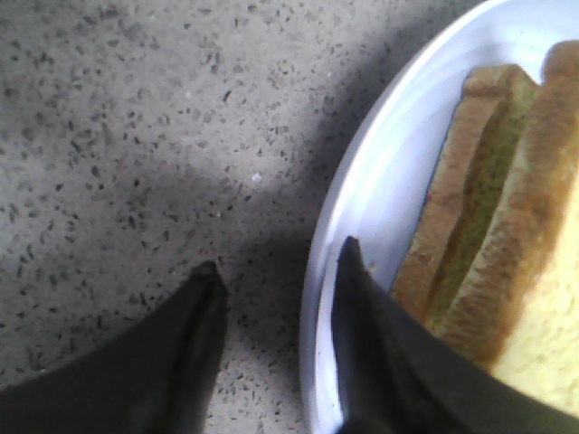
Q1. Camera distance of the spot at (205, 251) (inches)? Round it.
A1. approximately 5 inches

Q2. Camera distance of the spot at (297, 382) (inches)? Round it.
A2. approximately 6 inches

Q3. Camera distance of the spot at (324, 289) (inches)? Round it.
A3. approximately 5 inches

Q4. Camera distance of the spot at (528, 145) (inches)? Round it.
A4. approximately 5 inches

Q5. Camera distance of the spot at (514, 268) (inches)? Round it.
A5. approximately 5 inches

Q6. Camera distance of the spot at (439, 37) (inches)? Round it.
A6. approximately 5 inches

